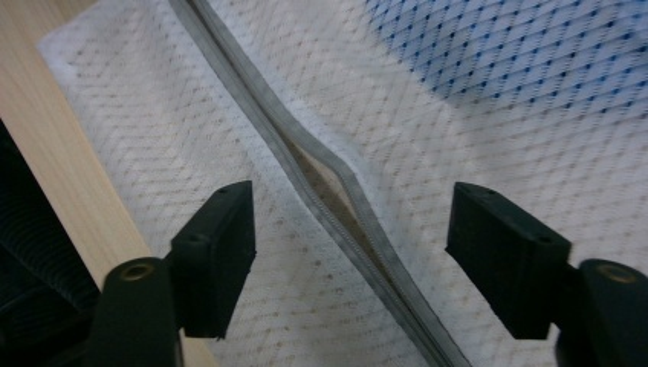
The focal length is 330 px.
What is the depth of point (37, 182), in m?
0.164
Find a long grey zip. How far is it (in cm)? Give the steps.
Pixel: (262, 106)
Edges: (300, 197), (344, 164)
Size in the image = sqrt((344 - 300)**2 + (197 - 164)**2) = 55 px
Actual size ~ 2.3 cm
Depth = focal length * actual size / size in the image = 330 * 2.3 / 55 = 13.8 cm
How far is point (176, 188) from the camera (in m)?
0.147
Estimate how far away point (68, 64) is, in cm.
16.4
